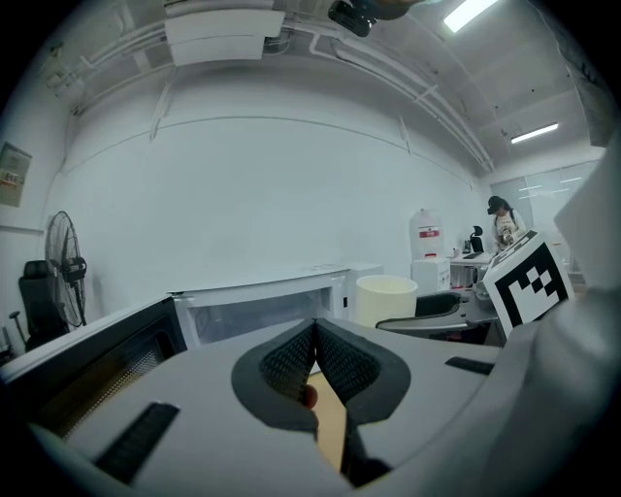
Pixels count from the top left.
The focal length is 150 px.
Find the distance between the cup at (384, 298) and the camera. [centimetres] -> 14.4
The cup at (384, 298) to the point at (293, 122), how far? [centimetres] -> 137.7
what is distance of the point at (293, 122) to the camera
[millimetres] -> 977
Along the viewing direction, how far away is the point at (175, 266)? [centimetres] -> 71.7
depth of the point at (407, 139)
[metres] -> 1.427
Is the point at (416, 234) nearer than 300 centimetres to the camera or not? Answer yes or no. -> Yes.
